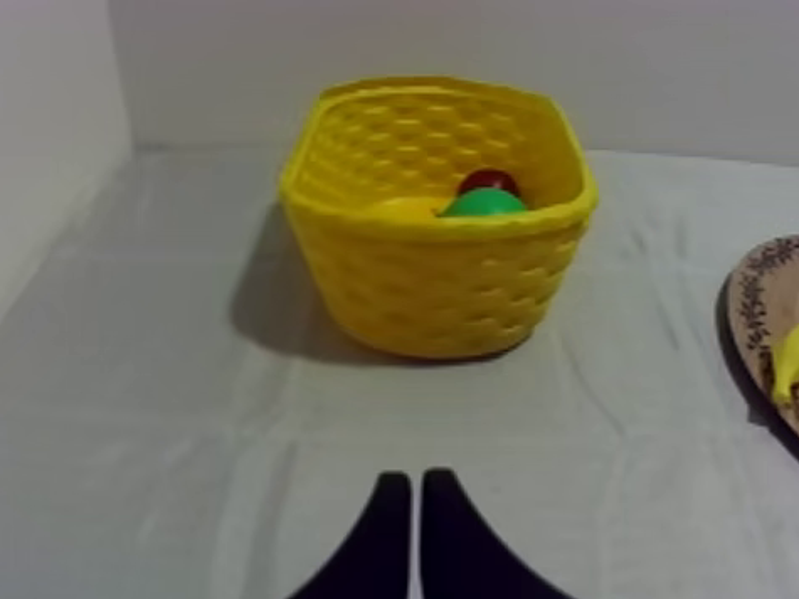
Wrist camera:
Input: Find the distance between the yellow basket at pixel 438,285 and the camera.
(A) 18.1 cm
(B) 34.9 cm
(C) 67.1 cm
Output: (B)
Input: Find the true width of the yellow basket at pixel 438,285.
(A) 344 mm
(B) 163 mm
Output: (B)
